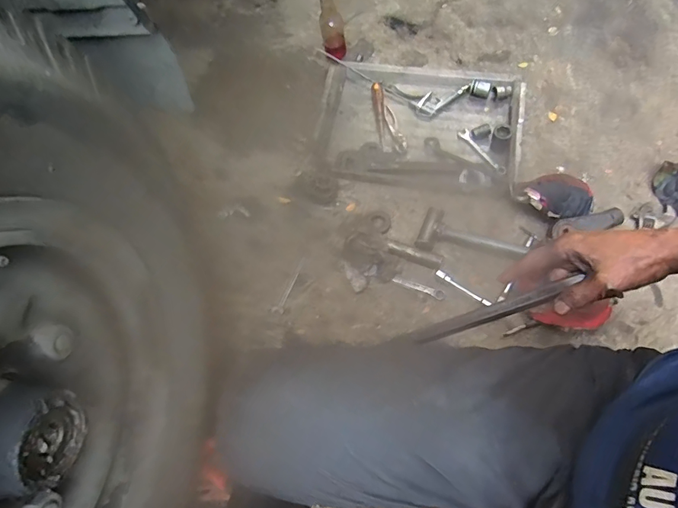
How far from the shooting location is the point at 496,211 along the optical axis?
86.2 cm

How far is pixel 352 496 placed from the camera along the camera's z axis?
38.1 cm

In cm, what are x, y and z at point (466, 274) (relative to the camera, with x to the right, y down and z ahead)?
(25.8, 4.1, 83.1)

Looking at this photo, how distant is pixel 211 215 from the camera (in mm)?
939

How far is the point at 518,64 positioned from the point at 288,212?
0.650 m

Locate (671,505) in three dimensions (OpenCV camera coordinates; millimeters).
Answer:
(204, 155, 243)

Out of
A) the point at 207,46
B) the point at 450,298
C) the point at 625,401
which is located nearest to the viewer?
the point at 625,401

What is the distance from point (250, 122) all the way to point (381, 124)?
12.36 inches

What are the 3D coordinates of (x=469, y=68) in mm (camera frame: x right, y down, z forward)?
(314, -443, 985)

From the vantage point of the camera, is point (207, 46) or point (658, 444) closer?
point (658, 444)

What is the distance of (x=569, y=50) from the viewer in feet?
3.185

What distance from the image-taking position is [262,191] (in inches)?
37.42

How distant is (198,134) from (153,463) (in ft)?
2.370

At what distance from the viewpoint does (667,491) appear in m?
0.247

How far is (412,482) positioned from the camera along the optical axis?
371 mm

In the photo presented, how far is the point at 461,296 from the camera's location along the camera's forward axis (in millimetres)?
785

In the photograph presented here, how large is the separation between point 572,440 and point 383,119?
78.1 cm

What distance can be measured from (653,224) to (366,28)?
81.4cm

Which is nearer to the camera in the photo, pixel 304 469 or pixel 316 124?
pixel 304 469

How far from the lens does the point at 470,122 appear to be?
0.935 meters

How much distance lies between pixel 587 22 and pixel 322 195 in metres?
0.806

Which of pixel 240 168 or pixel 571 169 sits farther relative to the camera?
pixel 240 168

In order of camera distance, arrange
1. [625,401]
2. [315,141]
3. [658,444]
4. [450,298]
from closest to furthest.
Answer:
[658,444]
[625,401]
[450,298]
[315,141]
